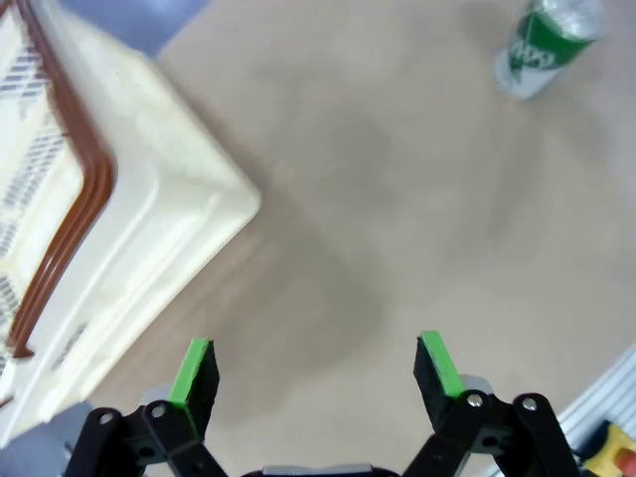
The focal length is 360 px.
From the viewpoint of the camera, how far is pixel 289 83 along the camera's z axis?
1.065 feet

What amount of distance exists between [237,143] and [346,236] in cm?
13.9

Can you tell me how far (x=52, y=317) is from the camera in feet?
0.57

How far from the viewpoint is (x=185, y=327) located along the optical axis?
360 millimetres

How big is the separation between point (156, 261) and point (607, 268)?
40.7 cm

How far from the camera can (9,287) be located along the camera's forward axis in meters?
0.39

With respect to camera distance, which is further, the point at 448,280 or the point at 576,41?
the point at 448,280

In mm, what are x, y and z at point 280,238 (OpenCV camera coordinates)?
(-33, -6, 334)

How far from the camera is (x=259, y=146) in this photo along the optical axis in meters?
0.33

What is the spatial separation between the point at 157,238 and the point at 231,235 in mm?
108

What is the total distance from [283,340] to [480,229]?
211mm

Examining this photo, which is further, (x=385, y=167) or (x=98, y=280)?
(x=385, y=167)

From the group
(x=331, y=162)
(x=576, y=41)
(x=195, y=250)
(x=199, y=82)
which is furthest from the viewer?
(x=199, y=82)

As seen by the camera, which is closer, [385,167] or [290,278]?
[385,167]

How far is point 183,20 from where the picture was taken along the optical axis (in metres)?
0.35

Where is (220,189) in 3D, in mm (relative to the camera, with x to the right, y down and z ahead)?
(-72, -42, 261)

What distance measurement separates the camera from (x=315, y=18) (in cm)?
31.5

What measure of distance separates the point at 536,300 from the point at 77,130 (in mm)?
369

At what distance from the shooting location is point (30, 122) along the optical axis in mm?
289

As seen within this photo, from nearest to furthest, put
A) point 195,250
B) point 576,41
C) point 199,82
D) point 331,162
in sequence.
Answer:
point 576,41
point 195,250
point 331,162
point 199,82

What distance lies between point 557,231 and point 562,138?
0.09 meters

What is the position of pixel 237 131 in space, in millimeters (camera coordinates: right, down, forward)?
(-78, -111, 337)

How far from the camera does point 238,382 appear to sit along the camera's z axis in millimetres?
352
